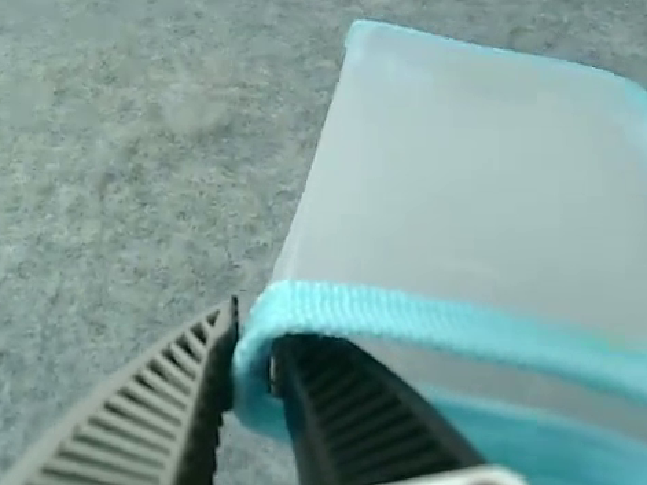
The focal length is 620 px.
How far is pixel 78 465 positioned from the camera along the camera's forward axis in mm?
83

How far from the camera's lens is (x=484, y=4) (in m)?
0.277

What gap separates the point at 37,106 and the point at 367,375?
8.42 inches

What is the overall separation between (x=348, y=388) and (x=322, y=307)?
0.015 meters

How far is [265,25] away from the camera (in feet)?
0.905

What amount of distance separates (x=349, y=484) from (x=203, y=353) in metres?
0.037

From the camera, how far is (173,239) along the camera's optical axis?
0.223 metres

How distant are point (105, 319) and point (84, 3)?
0.164 meters

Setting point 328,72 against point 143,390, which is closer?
point 143,390

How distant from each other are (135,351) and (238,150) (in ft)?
0.281

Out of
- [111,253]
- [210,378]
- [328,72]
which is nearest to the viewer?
[210,378]

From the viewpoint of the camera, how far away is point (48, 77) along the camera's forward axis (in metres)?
0.265

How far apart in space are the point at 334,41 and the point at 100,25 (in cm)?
10.8

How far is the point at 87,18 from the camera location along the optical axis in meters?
0.282

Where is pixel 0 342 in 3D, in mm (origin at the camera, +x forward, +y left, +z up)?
(208, 108, -33)

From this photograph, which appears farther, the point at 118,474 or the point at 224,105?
the point at 224,105

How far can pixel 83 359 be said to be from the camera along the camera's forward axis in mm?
204

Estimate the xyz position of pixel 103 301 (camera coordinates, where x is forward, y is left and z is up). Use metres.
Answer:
(0.213, 0.076, -0.020)

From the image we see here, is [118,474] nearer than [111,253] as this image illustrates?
Yes

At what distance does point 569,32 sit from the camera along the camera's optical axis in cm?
26.5

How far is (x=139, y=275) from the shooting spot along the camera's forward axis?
0.712 feet

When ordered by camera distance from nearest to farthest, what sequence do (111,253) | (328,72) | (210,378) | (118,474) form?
(118,474) → (210,378) → (111,253) → (328,72)

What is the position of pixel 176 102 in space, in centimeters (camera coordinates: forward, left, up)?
(25.5, 6.1, 5.8)
